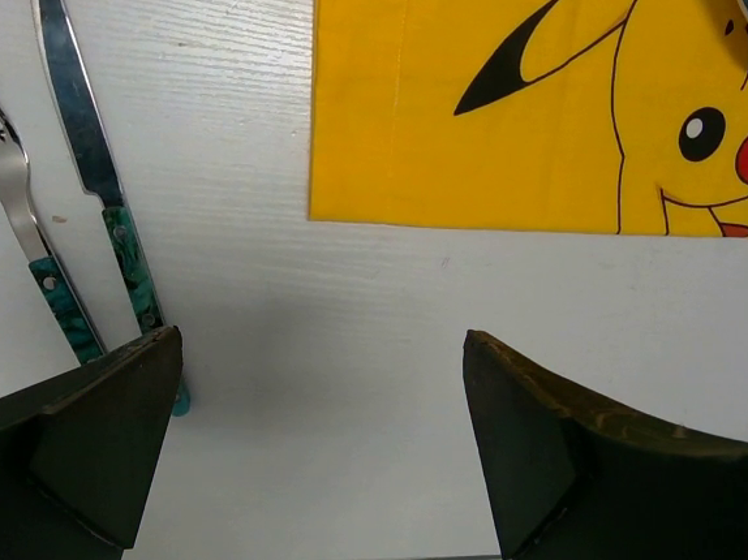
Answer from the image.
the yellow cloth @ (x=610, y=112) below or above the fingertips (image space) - above
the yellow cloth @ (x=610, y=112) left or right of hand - right
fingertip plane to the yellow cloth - 17cm
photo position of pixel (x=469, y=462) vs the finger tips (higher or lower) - lower
